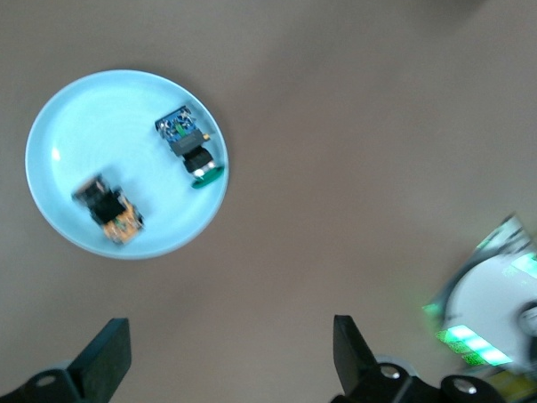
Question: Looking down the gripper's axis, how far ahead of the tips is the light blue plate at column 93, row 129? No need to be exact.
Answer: ~17cm.

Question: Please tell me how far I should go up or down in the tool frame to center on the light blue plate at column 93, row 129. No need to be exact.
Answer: Up: 11cm.

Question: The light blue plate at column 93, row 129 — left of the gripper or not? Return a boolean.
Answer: True

